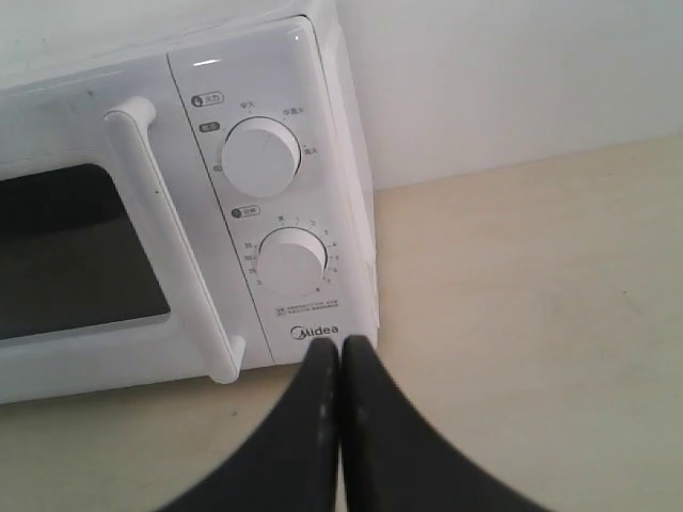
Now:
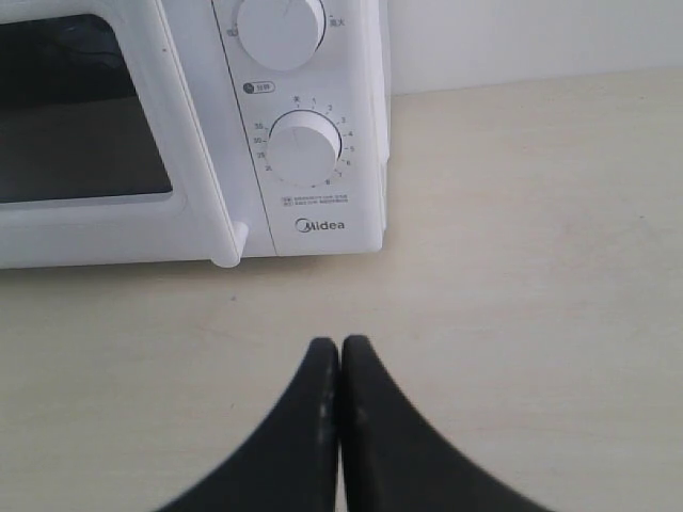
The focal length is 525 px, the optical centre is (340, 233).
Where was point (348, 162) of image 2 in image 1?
[335, 270]
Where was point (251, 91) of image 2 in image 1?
[238, 215]
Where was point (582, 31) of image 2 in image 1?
[544, 120]
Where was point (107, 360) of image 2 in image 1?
[110, 491]
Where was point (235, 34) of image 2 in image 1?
[220, 169]
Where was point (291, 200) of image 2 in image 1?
[285, 309]
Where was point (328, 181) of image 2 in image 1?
[318, 289]
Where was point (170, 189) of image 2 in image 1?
[167, 310]
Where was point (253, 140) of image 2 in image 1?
[244, 258]
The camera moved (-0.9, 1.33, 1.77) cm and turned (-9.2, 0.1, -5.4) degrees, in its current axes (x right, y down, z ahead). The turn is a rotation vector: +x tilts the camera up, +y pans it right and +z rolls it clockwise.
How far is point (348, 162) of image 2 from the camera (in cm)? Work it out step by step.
Match in image 1: (335, 270)
Lens distortion: small
Without the rotation = (335, 270) rotated by (9.2, -0.1, 5.4) degrees = (335, 185)
Disparity in y = 185 - 162 = 23 px
Pixels from centre = 185 - 233 = -48 px
Depth = (focal length · move down - pixels from centre · move ahead) / disparity = (525 · 1.33 - (-48) · 1.77) / 23 = (698.25 - (-84.96)) / 23 = 783.21 / 23 = 34.1 cm
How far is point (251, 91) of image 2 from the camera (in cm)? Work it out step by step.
Match in image 1: (238, 215)
Lens distortion: small
Without the rotation = (238, 215) rotated by (9.2, -0.1, 5.4) degrees = (241, 120)
Disparity in y = 120 - 91 = 29 px
Pixels from centre = 120 - 233 = -113 px
Depth = (focal length · move down - pixels from centre · move ahead) / disparity = (525 · 1.33 - (-113) · 1.77) / 29 = (698.25 - (-200.01)) / 29 = 898.26 / 29 = 31.0 cm
